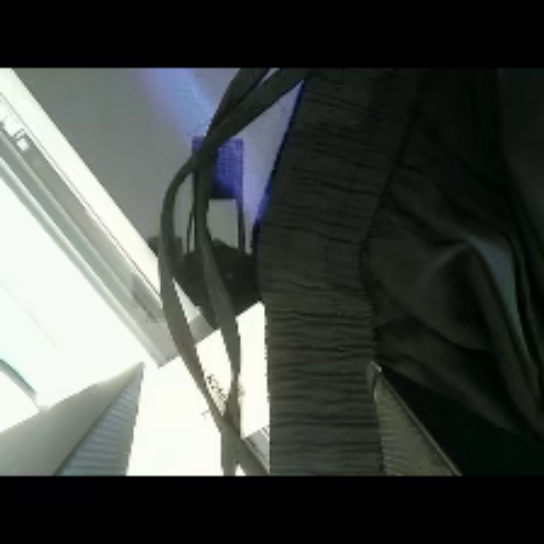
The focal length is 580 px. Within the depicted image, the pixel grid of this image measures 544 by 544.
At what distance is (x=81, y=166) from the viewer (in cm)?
25.1

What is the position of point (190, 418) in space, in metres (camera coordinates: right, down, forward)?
(-0.029, 0.064, 0.273)

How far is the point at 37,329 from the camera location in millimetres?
262

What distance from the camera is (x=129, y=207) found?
0.26 metres

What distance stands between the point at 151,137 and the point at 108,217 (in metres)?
0.04

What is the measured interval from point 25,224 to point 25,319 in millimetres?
43

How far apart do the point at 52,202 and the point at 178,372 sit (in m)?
0.09

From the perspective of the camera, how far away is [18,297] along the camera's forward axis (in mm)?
260

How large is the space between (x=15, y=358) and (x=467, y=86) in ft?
0.76

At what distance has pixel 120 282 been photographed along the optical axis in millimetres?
261

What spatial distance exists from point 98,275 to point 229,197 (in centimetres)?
6.8

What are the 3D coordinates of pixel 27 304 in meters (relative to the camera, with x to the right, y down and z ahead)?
(-0.101, 0.010, 0.260)

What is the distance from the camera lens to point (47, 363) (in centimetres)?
26.5

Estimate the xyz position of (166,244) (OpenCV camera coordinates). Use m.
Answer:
(-0.039, -0.017, 0.259)

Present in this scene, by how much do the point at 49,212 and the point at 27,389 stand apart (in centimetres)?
8.2

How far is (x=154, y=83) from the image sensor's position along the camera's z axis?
24.7 cm

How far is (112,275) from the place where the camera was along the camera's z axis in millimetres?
260

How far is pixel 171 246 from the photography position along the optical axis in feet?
0.85
